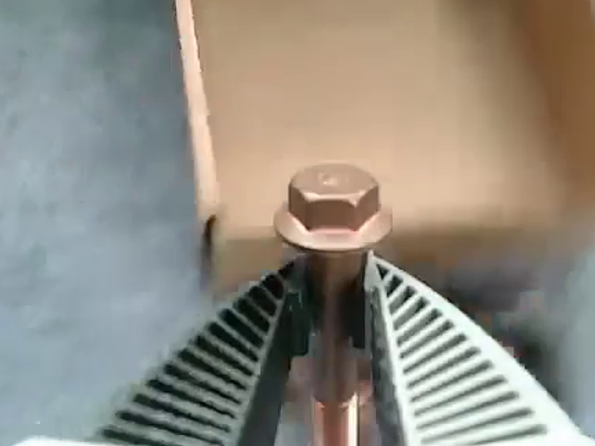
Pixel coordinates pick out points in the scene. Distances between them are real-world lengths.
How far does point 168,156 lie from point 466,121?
14.6 cm

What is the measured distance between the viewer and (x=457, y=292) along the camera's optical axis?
27.1 centimetres

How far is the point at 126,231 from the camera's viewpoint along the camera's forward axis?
26.8 cm

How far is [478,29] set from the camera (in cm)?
33.2

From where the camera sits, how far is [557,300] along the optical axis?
0.275 metres

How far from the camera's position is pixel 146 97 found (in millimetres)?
296

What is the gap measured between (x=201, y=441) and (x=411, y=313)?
4.2 cm

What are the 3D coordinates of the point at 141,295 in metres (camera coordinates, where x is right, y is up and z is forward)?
(-0.062, -0.029, 0.257)

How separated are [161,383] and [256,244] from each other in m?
0.114

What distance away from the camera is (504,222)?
22.4 cm

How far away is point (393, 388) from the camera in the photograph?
0.091 meters

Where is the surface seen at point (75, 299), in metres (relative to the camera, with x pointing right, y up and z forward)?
(-0.086, -0.029, 0.253)

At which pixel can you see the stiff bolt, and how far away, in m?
(332, 207), 0.105 m

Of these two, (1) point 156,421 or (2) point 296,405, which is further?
(2) point 296,405

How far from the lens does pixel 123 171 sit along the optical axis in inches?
10.99

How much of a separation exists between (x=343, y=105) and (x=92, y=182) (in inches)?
4.74

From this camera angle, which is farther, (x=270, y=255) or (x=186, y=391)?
(x=270, y=255)

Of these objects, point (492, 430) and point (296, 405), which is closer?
point (492, 430)
